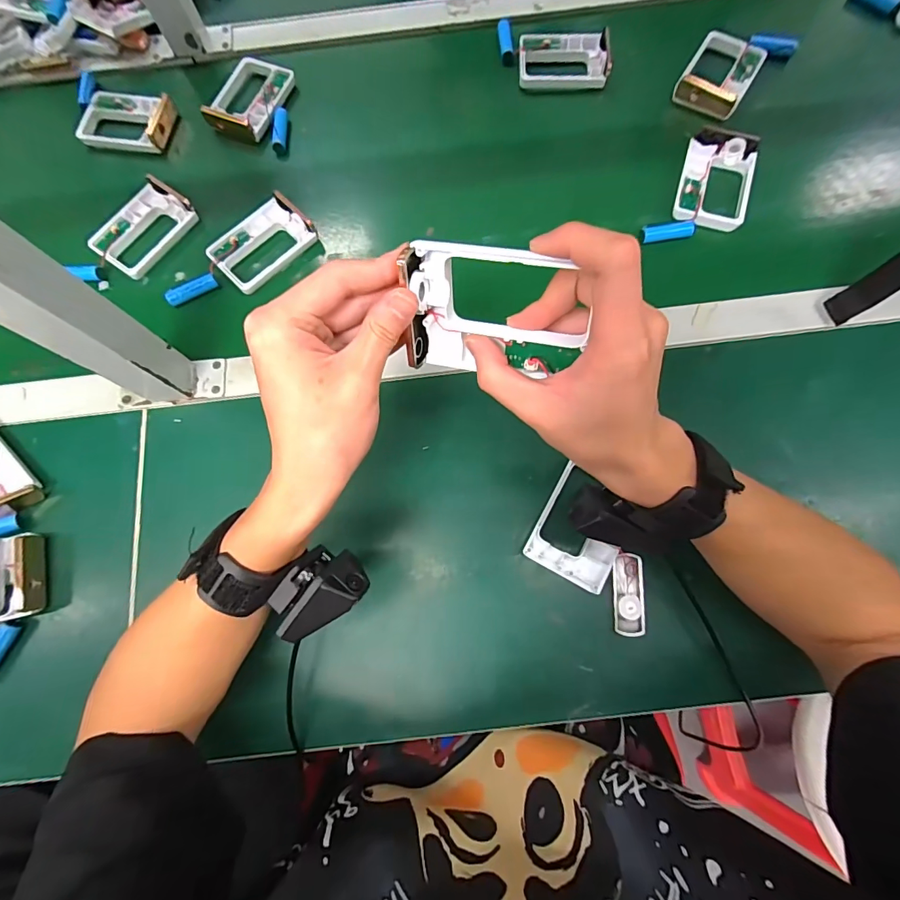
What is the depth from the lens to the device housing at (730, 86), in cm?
48.0
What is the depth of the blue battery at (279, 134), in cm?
48.9
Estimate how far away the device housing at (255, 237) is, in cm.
44.6
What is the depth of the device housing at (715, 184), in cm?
44.2
